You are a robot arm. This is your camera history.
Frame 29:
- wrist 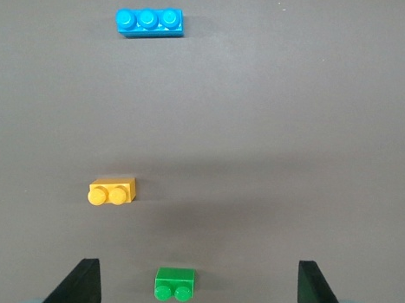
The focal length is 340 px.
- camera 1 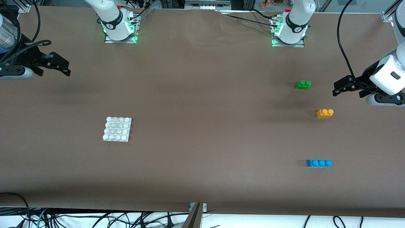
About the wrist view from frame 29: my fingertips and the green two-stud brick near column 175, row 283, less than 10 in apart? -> no
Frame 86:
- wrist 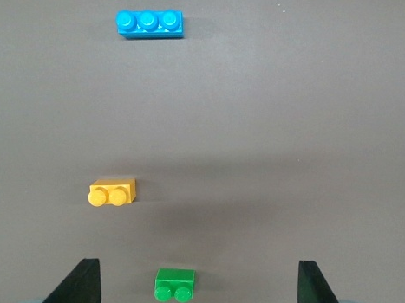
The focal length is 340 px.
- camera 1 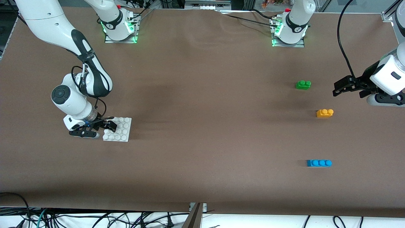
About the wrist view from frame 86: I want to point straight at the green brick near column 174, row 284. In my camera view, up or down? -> down
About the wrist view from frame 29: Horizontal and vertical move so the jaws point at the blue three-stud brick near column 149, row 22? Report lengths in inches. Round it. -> left by 4 in and up by 8 in
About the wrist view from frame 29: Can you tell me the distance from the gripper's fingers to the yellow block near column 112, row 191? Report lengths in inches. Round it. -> 15 in
